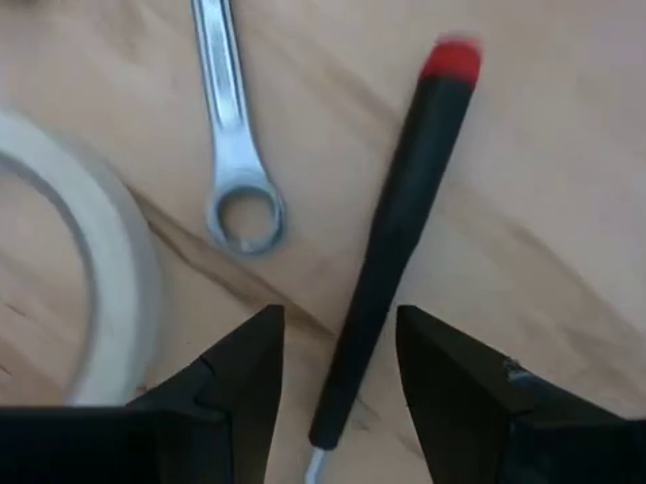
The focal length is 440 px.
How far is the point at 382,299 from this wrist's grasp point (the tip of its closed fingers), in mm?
12

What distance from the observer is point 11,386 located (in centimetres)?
11.4

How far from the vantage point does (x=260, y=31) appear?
0.395 feet

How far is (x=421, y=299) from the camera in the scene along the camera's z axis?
11.8 cm

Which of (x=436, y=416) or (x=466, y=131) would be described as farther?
(x=466, y=131)

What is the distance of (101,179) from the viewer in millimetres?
109

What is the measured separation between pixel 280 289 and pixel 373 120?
0.173 ft

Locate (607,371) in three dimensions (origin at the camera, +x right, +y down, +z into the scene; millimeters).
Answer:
(76, 35, 119)

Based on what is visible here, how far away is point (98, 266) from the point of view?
10.4 cm

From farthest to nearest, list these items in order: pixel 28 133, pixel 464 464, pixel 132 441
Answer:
pixel 28 133, pixel 464 464, pixel 132 441

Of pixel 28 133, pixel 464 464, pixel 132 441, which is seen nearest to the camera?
pixel 132 441

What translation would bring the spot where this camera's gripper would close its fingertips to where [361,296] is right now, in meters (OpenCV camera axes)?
(0.005, -0.005, 0.004)

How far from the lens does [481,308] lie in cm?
11.9

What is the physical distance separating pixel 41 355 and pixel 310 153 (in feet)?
0.30

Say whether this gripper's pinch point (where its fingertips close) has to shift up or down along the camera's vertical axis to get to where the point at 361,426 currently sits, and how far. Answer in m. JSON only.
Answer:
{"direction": "down", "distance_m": 0.030}

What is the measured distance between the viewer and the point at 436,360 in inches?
3.20

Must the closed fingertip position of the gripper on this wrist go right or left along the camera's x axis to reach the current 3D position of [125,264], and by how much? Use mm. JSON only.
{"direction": "left", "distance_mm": 54}

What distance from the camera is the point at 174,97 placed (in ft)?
0.39

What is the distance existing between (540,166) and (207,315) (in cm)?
9.9

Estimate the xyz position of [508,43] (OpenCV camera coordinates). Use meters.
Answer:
(0.051, -0.055, 0.122)

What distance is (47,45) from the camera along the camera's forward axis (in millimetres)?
118

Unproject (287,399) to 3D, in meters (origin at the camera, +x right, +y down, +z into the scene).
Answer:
(-0.010, 0.043, 0.116)

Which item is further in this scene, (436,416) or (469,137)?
(469,137)

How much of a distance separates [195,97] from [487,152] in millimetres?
82

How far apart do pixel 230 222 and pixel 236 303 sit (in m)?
0.02

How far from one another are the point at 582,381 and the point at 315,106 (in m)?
0.10

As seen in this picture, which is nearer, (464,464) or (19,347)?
(464,464)
